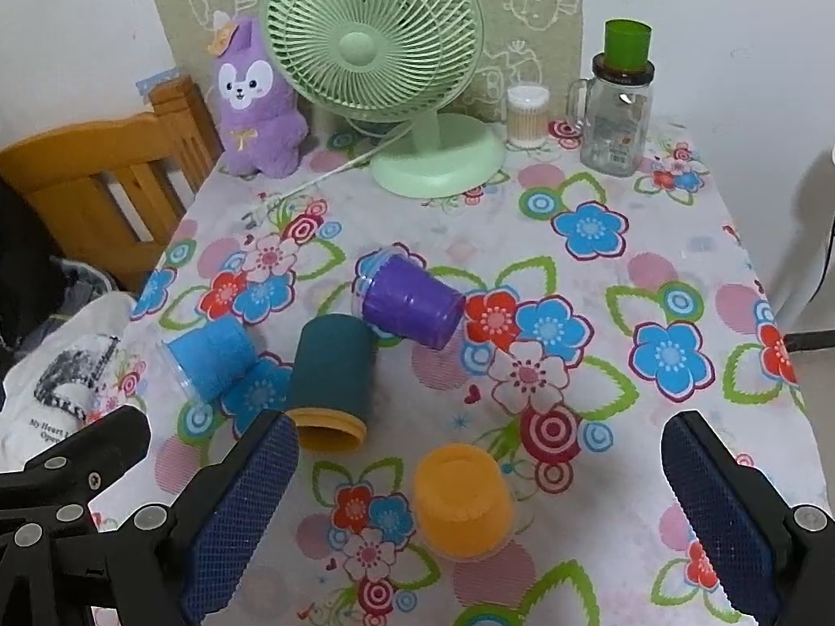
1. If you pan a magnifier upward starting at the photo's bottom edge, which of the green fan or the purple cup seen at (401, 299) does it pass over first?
The purple cup
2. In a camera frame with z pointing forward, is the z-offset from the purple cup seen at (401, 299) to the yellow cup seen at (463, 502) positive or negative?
Negative
